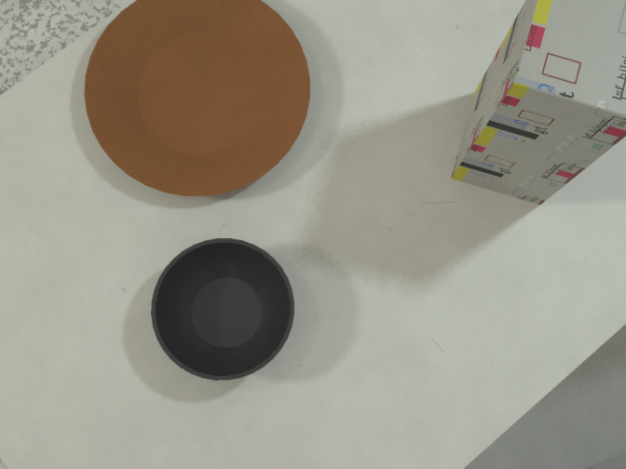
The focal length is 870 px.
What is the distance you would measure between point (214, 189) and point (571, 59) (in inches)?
11.00

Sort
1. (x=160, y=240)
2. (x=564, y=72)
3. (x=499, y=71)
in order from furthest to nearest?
(x=160, y=240), (x=499, y=71), (x=564, y=72)

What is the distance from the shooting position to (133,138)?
0.65 meters

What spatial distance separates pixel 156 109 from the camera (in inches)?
25.91

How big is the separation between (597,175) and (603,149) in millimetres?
160

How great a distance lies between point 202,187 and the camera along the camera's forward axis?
2.078 ft

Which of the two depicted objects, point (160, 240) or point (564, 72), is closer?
point (564, 72)

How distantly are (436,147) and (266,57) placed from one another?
146mm

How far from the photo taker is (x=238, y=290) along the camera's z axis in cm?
63.4

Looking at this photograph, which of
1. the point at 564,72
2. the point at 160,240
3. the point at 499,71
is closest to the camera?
the point at 564,72

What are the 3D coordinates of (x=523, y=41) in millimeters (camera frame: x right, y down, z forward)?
(113, -103, 461)

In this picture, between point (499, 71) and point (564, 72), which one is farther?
point (499, 71)

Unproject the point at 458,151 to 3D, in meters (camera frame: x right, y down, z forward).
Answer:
(0.110, -0.063, 0.652)

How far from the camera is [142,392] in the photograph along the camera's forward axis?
62.5cm

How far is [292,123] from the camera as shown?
64.3 cm

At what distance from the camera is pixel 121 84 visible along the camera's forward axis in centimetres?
65.6

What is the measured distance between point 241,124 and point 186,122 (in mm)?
41

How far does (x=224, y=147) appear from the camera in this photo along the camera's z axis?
0.65 meters

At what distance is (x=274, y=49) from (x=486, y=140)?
194mm

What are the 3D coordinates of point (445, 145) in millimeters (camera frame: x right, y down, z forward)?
(101, -68, 659)

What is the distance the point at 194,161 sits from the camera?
648 mm

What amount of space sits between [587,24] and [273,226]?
27.9cm
